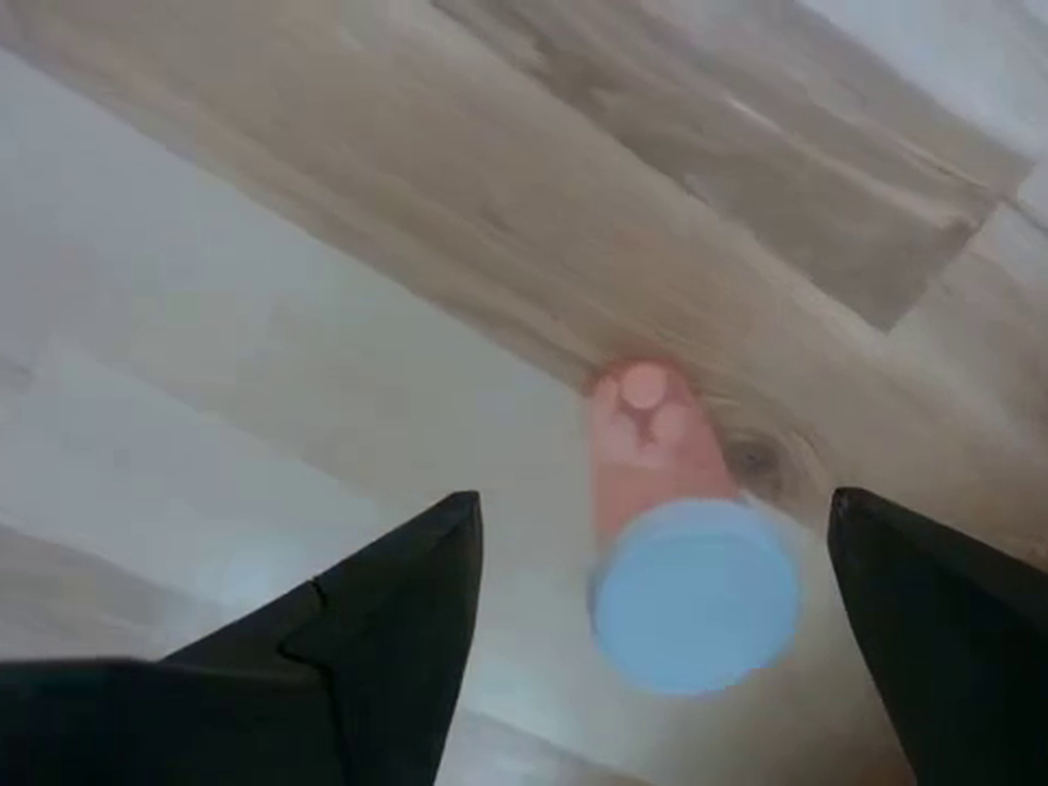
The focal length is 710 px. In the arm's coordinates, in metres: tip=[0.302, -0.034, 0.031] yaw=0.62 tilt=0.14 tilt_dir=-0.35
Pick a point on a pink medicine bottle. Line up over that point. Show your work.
Pink medicine bottle: pixel (677, 544)
Spot straight below the gripper: (657, 523)
Error right in the image ~ -0.002 m
Error up in the image ~ 0.014 m (measured in the arm's xy plane; from this camera angle, the point appears below the landing spot)
Image right, in the arm's axes = (cos(yaw), sin(yaw)) = (cos(0.62), sin(0.62)) = (0.814, 0.581)
Image up, in the arm's axes = (-sin(yaw), cos(yaw)) = (-0.581, 0.814)
Move = error right * image right + error up * image up = -0.002 * (0.814, 0.581) + 0.014 * (-0.581, 0.814) = (-0.010, 0.010) m
New position = tip + move = (0.302, -0.034) + (-0.010, 0.010) = (0.292, -0.024) m
Distance to move = sqrt((-0.010)**2 + 0.010**2) = 0.014 m
Lined up before moving (within 0.02 m)? 0.014 < 0.02, so yes
